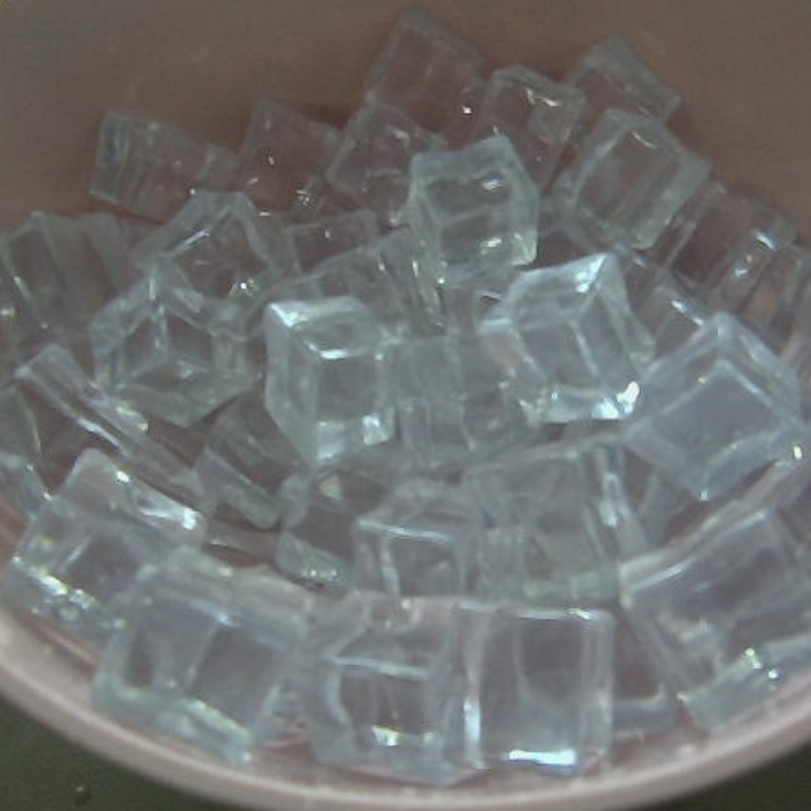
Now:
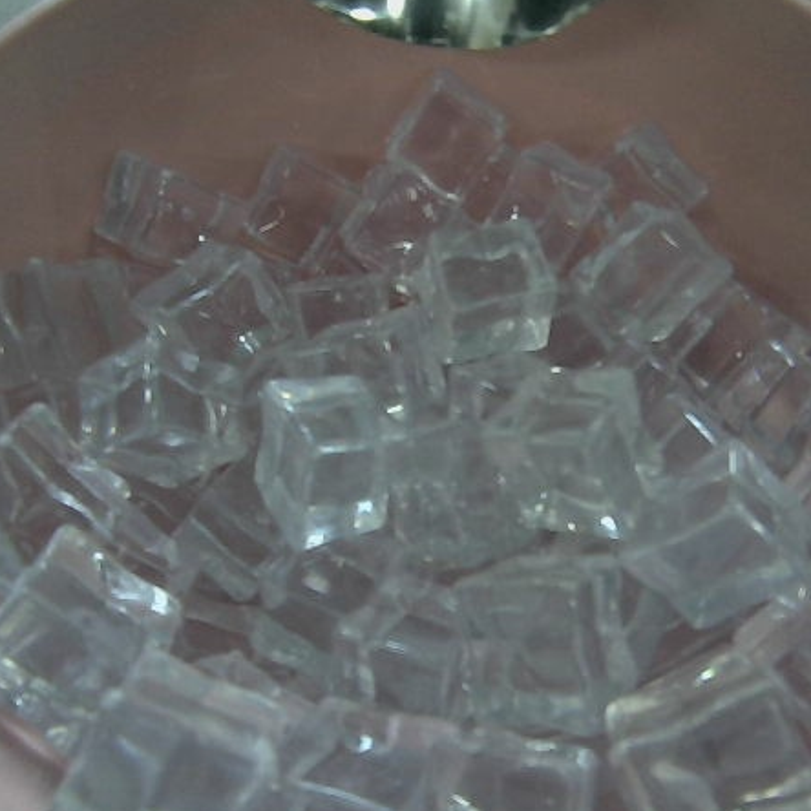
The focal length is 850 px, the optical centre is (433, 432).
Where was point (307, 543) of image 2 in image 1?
[320, 456]
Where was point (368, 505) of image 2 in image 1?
[375, 419]
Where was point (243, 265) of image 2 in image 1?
[235, 208]
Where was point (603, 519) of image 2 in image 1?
[602, 402]
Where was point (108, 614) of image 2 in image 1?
[137, 527]
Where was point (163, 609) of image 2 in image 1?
[191, 525]
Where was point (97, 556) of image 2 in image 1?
[122, 476]
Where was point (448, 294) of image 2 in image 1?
[434, 213]
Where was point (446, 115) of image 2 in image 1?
[418, 53]
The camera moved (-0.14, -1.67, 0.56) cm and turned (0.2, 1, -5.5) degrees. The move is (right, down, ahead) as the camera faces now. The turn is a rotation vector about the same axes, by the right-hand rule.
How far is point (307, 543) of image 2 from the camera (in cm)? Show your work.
Same point in image 1: (320, 456)
Lens distortion: small
Corrected for the turn = (320, 456) rotated by (-0.2, -1, 5.5) degrees = (303, 447)
Parallax in y = 447 - 543 = -96 px
Pixels from centre = 447 - 432 = 15 px
Depth = (focal length × move down - pixels from centre × move ahead) / parallax = (850 × (-1.67) - 15 × 0.56) / (-96) = (-1419.5 - 8.4) / (-96) = -1427.9 / (-96) = 14.9 cm
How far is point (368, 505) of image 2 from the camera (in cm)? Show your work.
Same point in image 1: (375, 419)
Lens distortion: small
Corrected for the turn = (375, 419) rotated by (-0.2, -1, 5.5) degrees = (361, 416)
Parallax in y = 416 - 505 = -89 px
Pixels from centre = 416 - 432 = -16 px
Depth = (focal length × move down - pixels from centre × move ahead) / parallax = (850 × (-1.67) - (-16) × 0.56) / (-89) = (-1419.5 - (-8.96)) / (-89) = -1410.54 / (-89) = 15.8 cm
